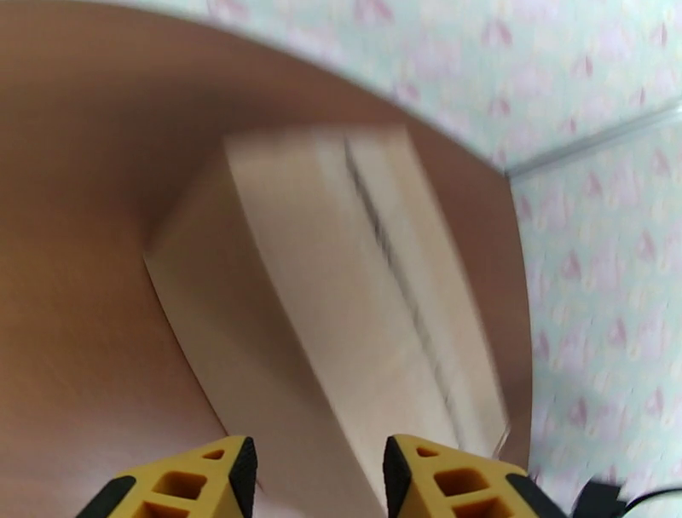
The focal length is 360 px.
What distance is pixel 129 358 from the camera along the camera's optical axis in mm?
234

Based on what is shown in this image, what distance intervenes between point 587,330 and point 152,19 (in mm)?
914

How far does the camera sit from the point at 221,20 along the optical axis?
0.372 metres

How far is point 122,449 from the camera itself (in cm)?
21.2

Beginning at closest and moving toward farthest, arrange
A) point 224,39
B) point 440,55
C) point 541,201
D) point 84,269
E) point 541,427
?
point 84,269, point 224,39, point 440,55, point 541,427, point 541,201

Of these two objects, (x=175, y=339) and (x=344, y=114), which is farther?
(x=344, y=114)

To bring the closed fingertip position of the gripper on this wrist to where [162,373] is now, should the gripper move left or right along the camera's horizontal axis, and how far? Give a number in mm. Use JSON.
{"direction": "left", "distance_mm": 126}

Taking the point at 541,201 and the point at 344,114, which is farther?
the point at 541,201

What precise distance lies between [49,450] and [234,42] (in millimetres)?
452

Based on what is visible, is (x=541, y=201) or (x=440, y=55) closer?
(x=440, y=55)

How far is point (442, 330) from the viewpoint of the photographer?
0.198 m

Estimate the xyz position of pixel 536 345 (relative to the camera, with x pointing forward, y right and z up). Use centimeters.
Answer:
(69.0, 48.3, -17.6)

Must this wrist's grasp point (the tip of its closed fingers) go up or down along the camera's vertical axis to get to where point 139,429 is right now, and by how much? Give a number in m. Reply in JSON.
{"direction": "down", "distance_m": 0.075}

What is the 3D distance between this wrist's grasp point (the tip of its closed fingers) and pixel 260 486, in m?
0.236

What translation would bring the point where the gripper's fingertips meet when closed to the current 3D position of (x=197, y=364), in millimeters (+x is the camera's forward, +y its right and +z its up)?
(160, -96, -24)

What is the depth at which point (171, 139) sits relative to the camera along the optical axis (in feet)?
0.946

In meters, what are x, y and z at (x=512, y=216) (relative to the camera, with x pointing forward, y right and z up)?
(0.690, 0.409, 0.109)

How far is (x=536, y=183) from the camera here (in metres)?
0.730

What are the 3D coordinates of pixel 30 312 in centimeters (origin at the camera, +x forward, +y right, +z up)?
(19.3, -21.6, -3.3)

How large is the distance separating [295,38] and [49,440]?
53.7 centimetres

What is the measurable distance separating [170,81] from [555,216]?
0.792 m

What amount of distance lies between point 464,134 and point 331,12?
1.298ft

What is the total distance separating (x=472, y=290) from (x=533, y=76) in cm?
38.7

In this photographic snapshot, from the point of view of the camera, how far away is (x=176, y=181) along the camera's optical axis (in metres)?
0.285

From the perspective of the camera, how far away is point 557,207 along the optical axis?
682mm

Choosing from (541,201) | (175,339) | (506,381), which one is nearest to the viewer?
(175,339)

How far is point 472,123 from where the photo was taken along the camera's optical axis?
61.5 centimetres
